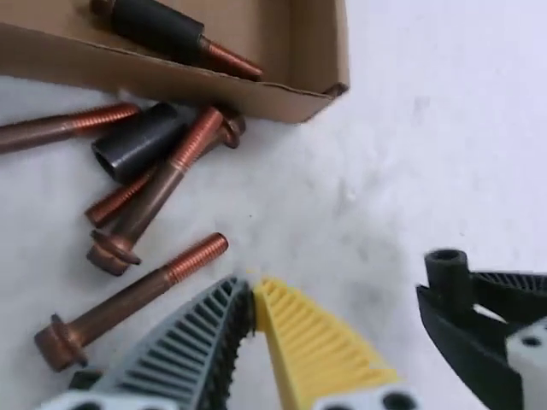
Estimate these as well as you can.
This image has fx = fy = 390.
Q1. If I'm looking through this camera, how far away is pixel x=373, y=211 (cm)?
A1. roughly 20.7 centimeters

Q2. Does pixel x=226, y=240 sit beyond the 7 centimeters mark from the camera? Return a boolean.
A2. true

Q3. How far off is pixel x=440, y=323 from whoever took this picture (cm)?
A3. roughly 15.2 centimeters

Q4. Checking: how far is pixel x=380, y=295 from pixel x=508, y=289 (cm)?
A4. roughly 5.7 centimeters

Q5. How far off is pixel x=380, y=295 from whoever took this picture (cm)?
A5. roughly 19.6 centimeters

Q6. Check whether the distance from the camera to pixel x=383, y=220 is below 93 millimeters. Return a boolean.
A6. false

